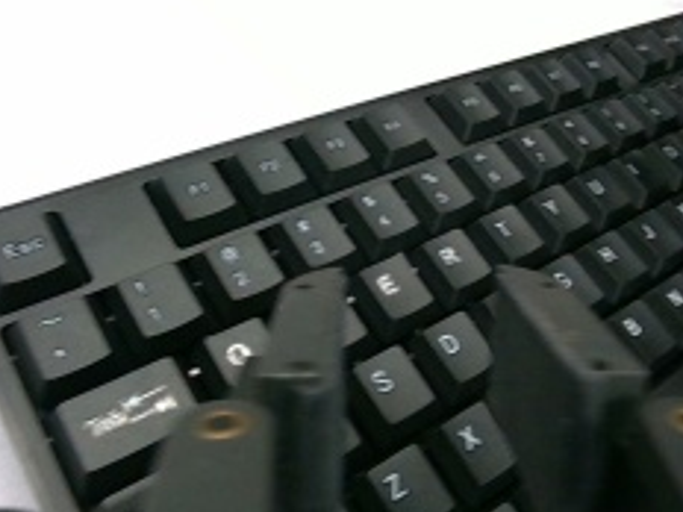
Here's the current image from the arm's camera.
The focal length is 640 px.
dist point (446, 213) to point (663, 498) in centimeters? Don't use digits.
eleven centimetres

Along the viewing direction, how far away is point (372, 63) in centimeters? Don't use digits.
twenty-two centimetres

How big is the depth gap between point (151, 101) and point (446, 213) in centimeters? Don't use digits.
three centimetres

At what distance from the camera does point (98, 386) appear in centimeters? Don't use digits.
twelve centimetres

